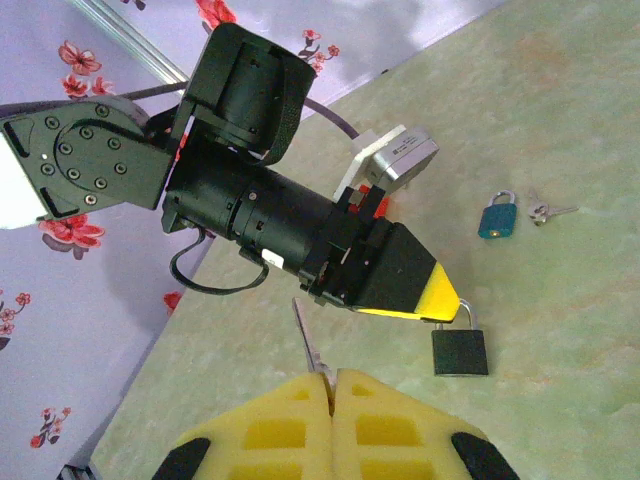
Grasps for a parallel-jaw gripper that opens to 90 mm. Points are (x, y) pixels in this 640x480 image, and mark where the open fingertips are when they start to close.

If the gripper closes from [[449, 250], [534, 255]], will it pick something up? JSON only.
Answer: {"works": false, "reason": "misses"}

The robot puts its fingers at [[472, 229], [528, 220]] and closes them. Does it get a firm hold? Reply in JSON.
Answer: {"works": true}

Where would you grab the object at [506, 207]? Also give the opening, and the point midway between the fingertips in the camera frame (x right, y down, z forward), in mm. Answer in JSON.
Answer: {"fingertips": [[471, 227], [531, 219]], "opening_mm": 47, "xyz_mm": [136, -13, 299]}

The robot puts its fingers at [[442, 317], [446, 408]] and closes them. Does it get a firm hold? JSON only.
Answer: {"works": false, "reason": "blocked"}

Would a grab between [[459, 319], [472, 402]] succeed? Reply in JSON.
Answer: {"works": false, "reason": "blocked"}

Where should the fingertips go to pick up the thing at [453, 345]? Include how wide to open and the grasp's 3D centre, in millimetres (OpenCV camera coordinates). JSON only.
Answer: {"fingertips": [[427, 362], [506, 351]], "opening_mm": 55, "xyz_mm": [93, 76, 254]}

